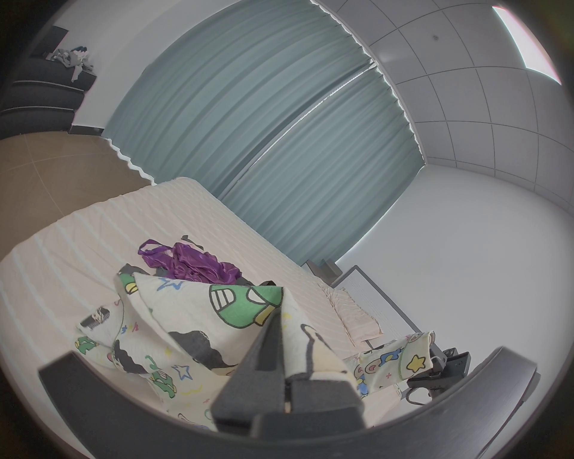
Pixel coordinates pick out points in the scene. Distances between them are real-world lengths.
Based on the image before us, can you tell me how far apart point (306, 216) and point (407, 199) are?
5.097ft

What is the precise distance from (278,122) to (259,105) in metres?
0.250

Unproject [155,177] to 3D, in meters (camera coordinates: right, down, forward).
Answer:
(-1.357, -0.546, 1.257)

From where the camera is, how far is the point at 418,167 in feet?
6.190

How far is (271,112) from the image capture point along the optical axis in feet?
4.146

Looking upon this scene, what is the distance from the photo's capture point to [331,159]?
1576 millimetres

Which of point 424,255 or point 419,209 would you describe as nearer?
point 424,255

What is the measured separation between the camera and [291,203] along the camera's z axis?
1684mm

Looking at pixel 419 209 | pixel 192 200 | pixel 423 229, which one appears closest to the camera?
pixel 192 200

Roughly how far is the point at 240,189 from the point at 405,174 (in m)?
2.305

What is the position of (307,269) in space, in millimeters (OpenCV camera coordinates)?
(278, 532, 2032)

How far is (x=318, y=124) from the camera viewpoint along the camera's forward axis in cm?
139.2

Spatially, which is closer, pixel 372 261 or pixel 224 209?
pixel 224 209

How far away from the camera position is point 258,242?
3.991ft

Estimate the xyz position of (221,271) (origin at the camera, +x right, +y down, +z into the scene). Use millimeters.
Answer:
(-193, 124, 431)

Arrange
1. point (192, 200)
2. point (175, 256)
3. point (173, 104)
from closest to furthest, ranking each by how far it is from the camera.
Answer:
point (175, 256) < point (192, 200) < point (173, 104)

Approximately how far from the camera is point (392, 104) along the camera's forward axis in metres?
1.429

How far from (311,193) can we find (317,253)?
81.9 centimetres

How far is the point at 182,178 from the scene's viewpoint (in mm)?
957

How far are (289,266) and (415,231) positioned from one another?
155.5cm

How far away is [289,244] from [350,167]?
1181 mm

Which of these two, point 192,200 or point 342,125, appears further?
point 342,125

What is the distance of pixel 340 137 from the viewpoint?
1495 millimetres
